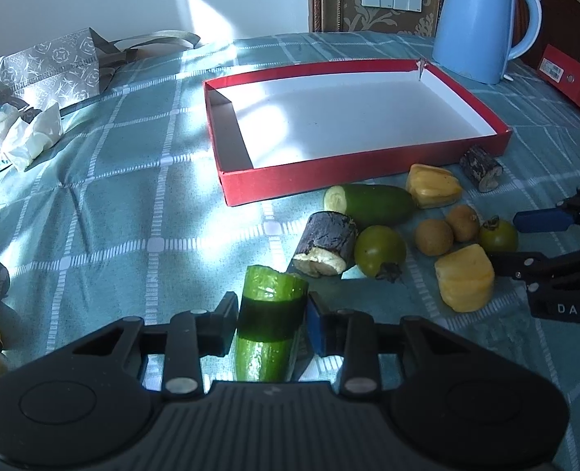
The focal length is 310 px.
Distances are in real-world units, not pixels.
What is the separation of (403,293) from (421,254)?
0.126 feet

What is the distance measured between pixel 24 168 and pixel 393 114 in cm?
47.7

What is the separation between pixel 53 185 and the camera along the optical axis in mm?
261

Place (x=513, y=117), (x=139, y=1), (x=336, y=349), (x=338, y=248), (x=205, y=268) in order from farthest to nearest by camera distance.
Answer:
(x=139, y=1)
(x=513, y=117)
(x=205, y=268)
(x=338, y=248)
(x=336, y=349)

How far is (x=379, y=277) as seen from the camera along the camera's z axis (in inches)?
7.36

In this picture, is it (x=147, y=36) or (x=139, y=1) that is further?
(x=139, y=1)

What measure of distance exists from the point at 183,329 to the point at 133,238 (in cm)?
15.9

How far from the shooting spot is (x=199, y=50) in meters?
0.477

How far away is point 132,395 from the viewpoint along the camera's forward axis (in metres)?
0.052

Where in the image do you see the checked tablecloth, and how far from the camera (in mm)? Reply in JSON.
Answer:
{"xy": [130, 193], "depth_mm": 247}

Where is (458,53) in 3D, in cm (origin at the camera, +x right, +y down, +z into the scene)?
(31.0, -32.1, 41.6)

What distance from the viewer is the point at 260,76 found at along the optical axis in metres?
0.335

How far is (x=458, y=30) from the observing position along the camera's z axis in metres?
0.389

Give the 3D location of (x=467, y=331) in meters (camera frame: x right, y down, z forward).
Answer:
(0.120, 0.065, 0.174)

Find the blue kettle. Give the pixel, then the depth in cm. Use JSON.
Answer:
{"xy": [477, 25], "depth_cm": 36.0}

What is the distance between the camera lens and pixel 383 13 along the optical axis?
0.580 m

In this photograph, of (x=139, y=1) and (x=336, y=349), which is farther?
(x=139, y=1)

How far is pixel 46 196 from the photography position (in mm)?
250

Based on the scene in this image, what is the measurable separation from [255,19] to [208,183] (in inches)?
23.55
